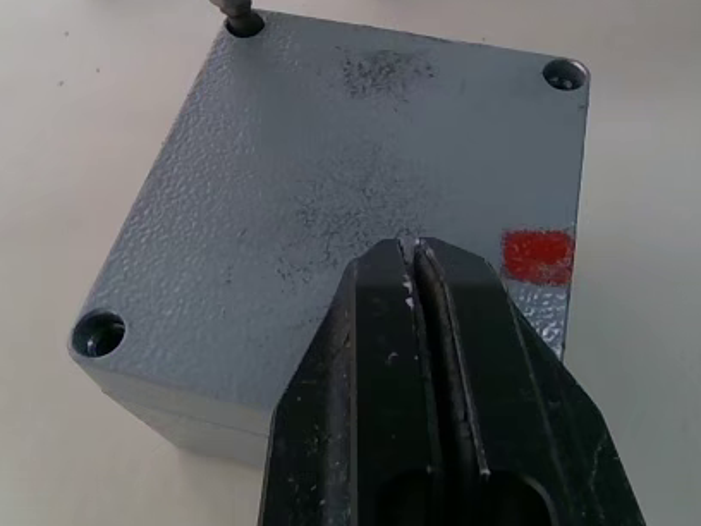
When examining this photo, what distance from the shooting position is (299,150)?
11.4cm

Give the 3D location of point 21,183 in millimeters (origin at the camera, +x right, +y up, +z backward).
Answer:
(-87, 21, -177)

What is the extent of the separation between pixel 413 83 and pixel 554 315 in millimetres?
48

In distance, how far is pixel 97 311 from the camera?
0.334 feet

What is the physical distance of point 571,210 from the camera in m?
0.11

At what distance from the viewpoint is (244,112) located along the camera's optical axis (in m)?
0.12

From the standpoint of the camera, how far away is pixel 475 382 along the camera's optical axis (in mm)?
66

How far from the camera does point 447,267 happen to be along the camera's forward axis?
0.289 feet

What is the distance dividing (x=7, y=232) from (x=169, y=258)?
8.8 cm

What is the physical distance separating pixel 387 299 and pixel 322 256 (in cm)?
2.8

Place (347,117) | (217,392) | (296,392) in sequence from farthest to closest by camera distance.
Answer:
(347,117) → (217,392) → (296,392)

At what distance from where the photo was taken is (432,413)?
0.06 m

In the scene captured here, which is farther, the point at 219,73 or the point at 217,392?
the point at 219,73

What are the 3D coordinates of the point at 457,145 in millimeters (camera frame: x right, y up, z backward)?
(18, 20, -114)

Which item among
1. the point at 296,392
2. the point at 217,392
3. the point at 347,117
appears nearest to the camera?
the point at 296,392

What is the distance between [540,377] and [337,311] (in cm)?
2.5

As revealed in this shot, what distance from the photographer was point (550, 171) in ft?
0.36

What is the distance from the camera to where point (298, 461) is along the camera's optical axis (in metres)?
0.06

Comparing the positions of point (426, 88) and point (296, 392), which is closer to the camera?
point (296, 392)

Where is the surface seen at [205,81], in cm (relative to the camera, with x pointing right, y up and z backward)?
(-2.6, 3.3, -12.1)

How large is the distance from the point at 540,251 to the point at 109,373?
67 mm

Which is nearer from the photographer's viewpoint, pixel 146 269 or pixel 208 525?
pixel 146 269

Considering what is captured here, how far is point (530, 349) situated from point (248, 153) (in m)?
0.06
